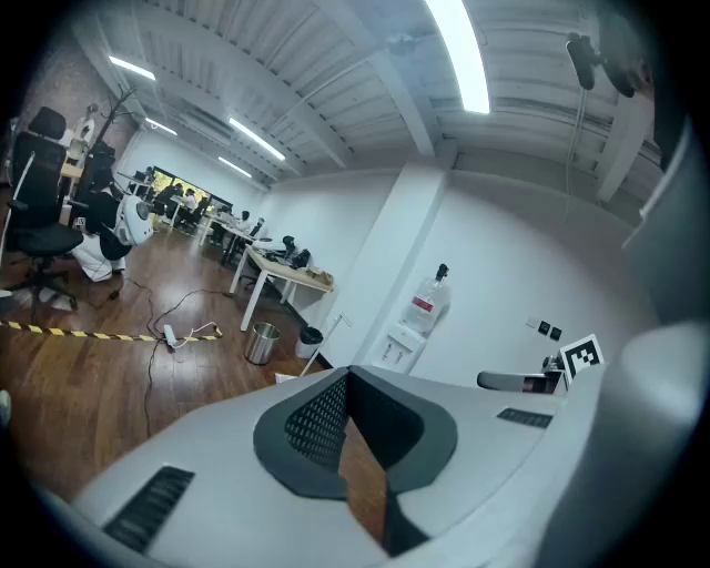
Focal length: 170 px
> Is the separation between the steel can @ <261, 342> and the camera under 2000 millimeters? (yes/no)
yes
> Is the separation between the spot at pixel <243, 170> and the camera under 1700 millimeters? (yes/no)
no
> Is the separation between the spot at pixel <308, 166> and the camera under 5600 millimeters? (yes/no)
yes
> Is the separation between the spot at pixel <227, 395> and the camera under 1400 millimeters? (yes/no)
yes
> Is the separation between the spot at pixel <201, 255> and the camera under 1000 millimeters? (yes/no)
no
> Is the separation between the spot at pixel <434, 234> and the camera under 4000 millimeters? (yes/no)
yes
